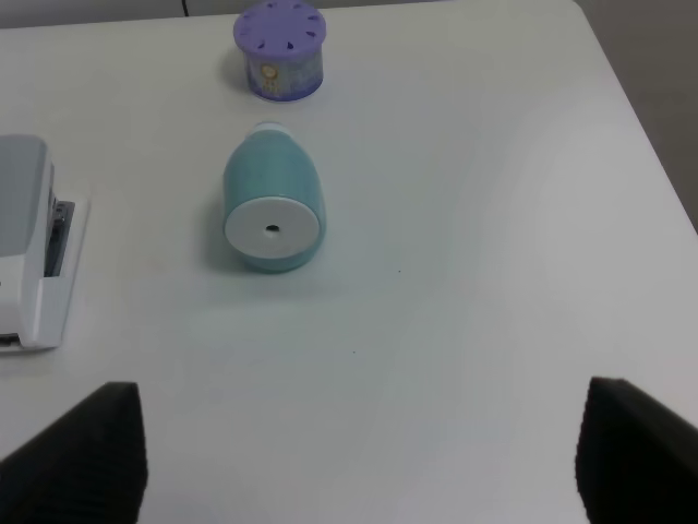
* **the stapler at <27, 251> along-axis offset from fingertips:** 0.270 m.
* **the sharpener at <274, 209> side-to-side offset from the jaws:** 0.047 m to the left.
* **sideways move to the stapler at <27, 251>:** 0.193 m to the left.
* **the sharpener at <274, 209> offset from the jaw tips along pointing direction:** 0.277 m.
